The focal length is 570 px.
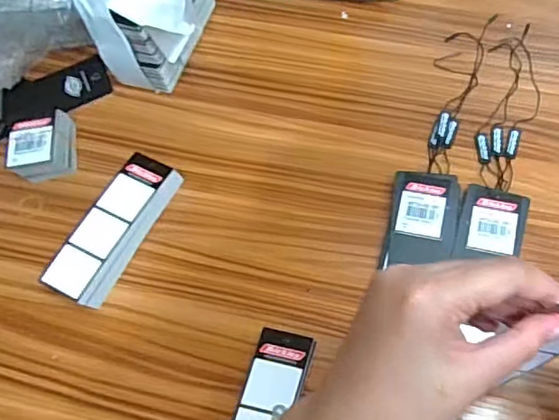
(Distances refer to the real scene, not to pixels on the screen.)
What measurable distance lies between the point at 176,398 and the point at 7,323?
14.3 centimetres

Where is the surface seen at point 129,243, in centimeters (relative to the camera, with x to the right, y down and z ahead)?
(-10.9, 2.7, 46.1)

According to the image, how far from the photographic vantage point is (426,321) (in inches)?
8.30

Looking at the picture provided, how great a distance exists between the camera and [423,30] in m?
0.510

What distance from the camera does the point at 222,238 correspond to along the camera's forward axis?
47.6 cm

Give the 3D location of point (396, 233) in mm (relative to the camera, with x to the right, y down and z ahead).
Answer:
(92, 18, 422)

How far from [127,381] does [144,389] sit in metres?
0.013

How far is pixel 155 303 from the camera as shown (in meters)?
0.461

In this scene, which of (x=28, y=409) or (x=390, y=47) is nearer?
(x=28, y=409)

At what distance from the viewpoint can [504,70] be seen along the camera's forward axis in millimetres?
477

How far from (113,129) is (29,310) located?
6.57 inches

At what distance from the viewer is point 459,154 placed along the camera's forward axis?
450mm

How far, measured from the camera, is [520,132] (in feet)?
1.465

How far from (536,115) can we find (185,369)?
34.8cm

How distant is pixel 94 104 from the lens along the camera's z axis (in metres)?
0.547

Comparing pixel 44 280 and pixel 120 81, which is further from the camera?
pixel 120 81

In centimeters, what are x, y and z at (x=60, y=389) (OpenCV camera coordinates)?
(-15.1, 13.0, 44.1)

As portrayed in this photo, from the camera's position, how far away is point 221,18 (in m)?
0.570

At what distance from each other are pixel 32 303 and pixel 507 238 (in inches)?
14.40

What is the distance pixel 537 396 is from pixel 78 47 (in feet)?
1.670
